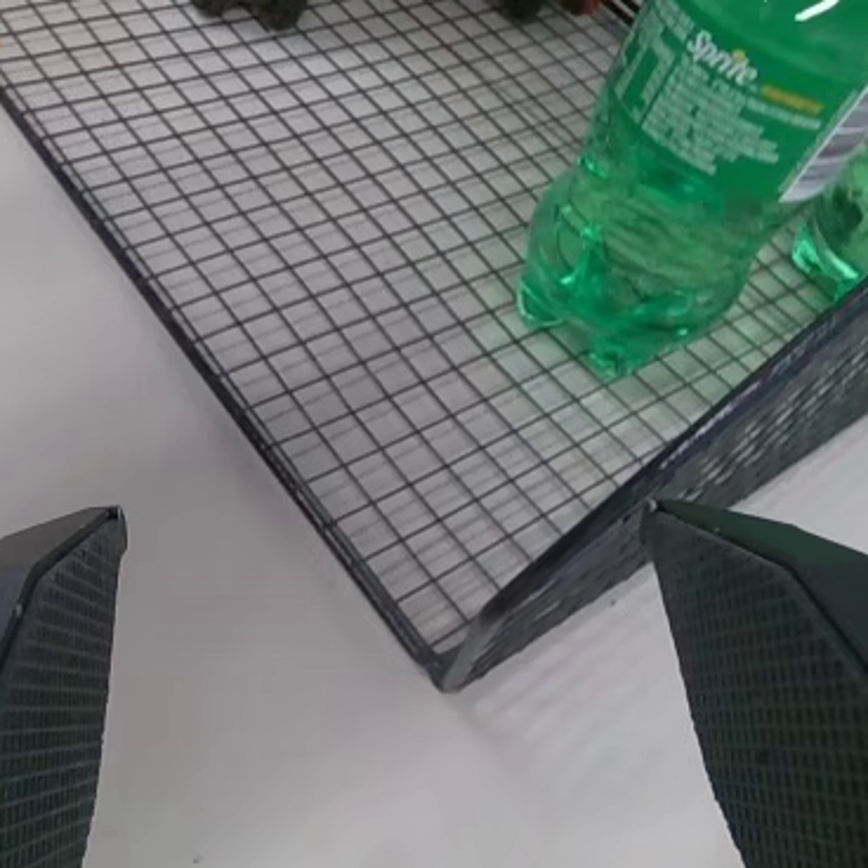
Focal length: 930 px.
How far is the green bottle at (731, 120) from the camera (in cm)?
21.5
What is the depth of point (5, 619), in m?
0.073
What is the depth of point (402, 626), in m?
0.223
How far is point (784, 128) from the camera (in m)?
0.201
